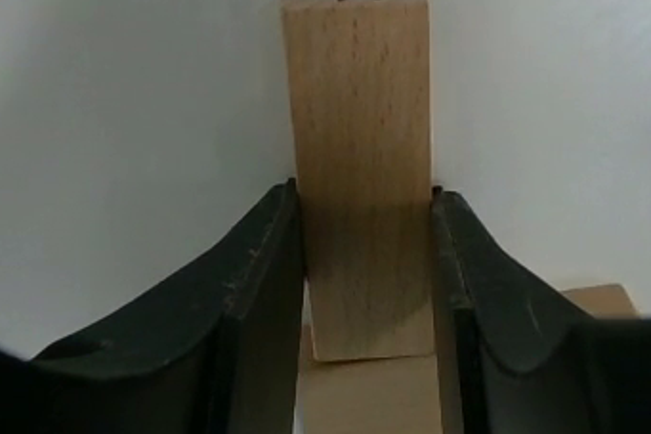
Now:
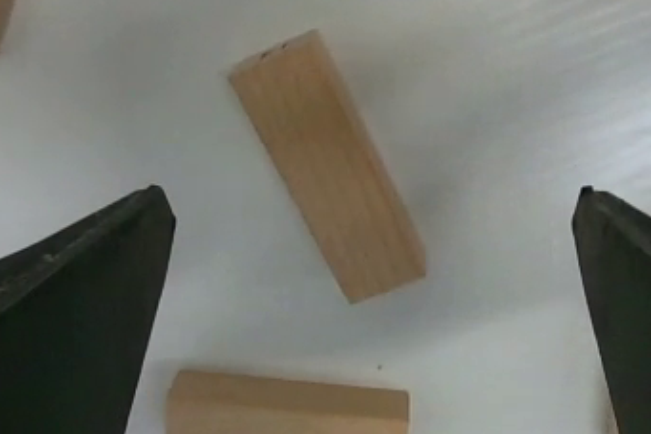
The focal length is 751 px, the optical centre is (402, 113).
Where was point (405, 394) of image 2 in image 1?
[622, 291]
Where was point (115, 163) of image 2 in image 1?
[111, 87]
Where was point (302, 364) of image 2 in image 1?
hidden
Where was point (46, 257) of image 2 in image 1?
on the gripper
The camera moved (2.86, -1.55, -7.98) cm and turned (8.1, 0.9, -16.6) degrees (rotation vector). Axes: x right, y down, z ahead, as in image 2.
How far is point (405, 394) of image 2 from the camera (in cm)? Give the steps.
Same point in image 1: (622, 291)
Lens distortion: small
Without the rotation = (622, 291) rotated by (-8.1, -0.9, 16.6) degrees = (542, 463)
Shift in x = 542 - 405 = 137 px
Pixels from centre = 542 - 402 = 140 px
Depth = (focal length * move right - pixels from centre * move ahead) / shift = (751 * 2.86 - 140 * (-7.98)) / 137 = (2147.86 - (-1117.2)) / 137 = 3265.06 / 137 = 23.8 cm
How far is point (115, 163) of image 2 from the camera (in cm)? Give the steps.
Same point in image 1: (111, 87)
Lens distortion: small
Without the rotation = (111, 87) rotated by (-8.1, -0.9, 16.6) degrees = (103, 108)
Shift in y = 108 - 163 = -55 px
Pixels from centre = 108 - 113 = -5 px
Depth = (focal length * move down - pixels from centre * move ahead) / shift = (751 * (-1.55) - (-5) * (-7.98)) / (-55) = (-1164.05 - 39.9) / (-55) = -1203.95 / (-55) = 21.9 cm
